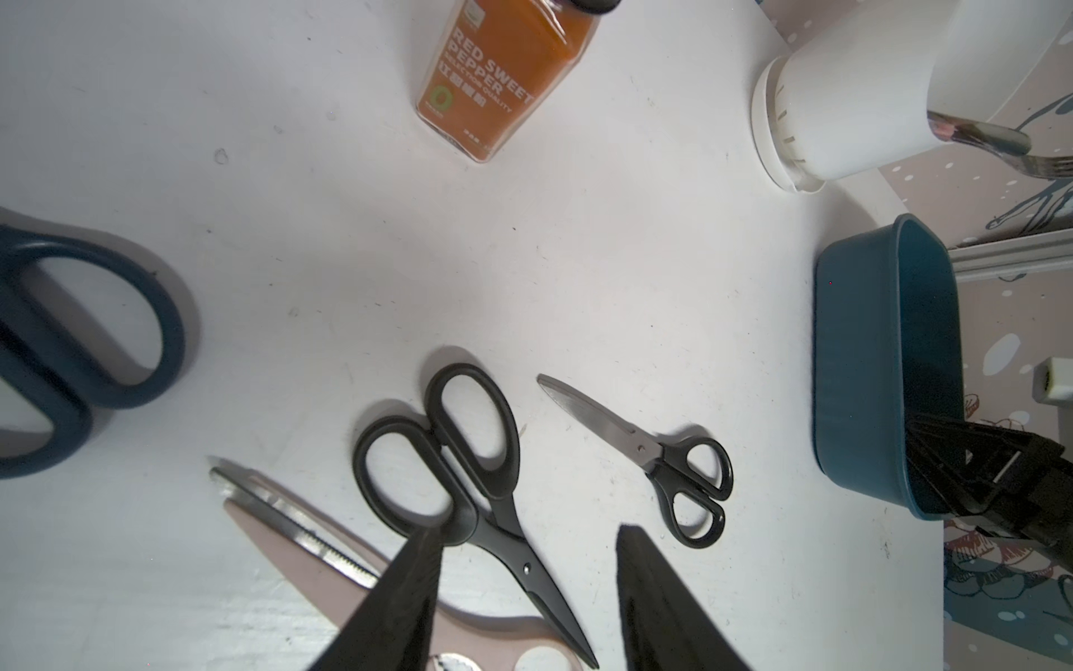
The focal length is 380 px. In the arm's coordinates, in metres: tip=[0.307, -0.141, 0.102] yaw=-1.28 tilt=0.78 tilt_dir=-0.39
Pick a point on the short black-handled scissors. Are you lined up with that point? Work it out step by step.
Short black-handled scissors: at (676, 478)
Where the gripper would land if lowered straight down: (431, 469)
Gap right in the picture ≈ 0.158 m
Gap up in the picture ≈ -0.024 m
Picture right, in the arm's axes = (cos(yaw), sin(yaw)) = (cos(-1.28), sin(-1.28)) = (0.287, -0.958)
Picture up, in the arm's axes = (-sin(yaw), cos(yaw)) = (0.958, 0.287)
Move = gap right * picture right + gap up * picture up = 0.158 * (0.287, -0.958) + (-0.024) * (0.958, 0.287) = (0.022, -0.158) m
Target = tip + move = (0.307, -0.141) + (0.022, -0.158) = (0.329, -0.299) m
Distance to move = sqrt(0.022^2 + (-0.158)^2) = 0.160 m
Lined up (within 0.02 m)? 0.160 >= 0.02, so no
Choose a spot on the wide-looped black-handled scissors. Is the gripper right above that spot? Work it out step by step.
Wide-looped black-handled scissors: at (493, 532)
Where the gripper would land if lowered straight down: (431, 469)
Gap right in the picture ≈ 0.031 m
Gap up in the picture ≈ -0.031 m
Picture right, in the arm's axes = (cos(yaw), sin(yaw)) = (cos(-1.28), sin(-1.28)) = (0.287, -0.958)
Picture up, in the arm's axes = (-sin(yaw), cos(yaw)) = (0.958, 0.287)
Move = gap right * picture right + gap up * picture up = 0.031 * (0.287, -0.958) + (-0.031) * (0.958, 0.287) = (-0.021, -0.039) m
Target = tip + move = (0.307, -0.141) + (-0.021, -0.039) = (0.286, -0.180) m
Distance to move = sqrt((-0.021)^2 + (-0.039)^2) = 0.044 m
Lined up (within 0.02 m)? 0.044 >= 0.02, so no
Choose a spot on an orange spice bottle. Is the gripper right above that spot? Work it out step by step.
Orange spice bottle: at (512, 45)
Where the gripper would land if lowered straight down: (431, 469)
Gap right in the picture ≈ 0.006 m
Gap up in the picture ≈ 0.145 m
Picture right, in the arm's axes = (cos(yaw), sin(yaw)) = (cos(-1.28), sin(-1.28)) = (0.287, -0.958)
Picture up, in the arm's axes = (-sin(yaw), cos(yaw)) = (0.958, 0.287)
Move = gap right * picture right + gap up * picture up = 0.006 * (0.287, -0.958) + 0.145 * (0.958, 0.287) = (0.141, 0.036) m
Target = tip + move = (0.307, -0.141) + (0.141, 0.036) = (0.448, -0.105) m
Distance to move = sqrt(0.141^2 + 0.036^2) = 0.146 m
Lined up (within 0.02 m)? 0.146 >= 0.02, so no
